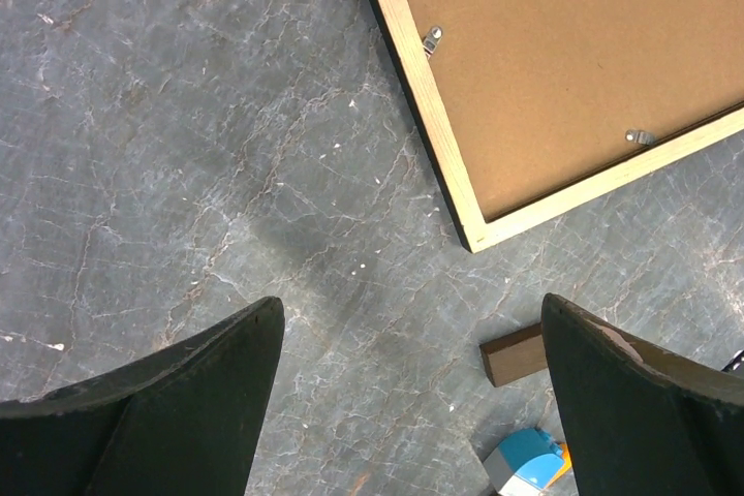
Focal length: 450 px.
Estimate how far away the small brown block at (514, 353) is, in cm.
33.5
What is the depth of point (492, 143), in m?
0.282
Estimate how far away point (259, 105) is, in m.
0.254
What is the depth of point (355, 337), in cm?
30.4
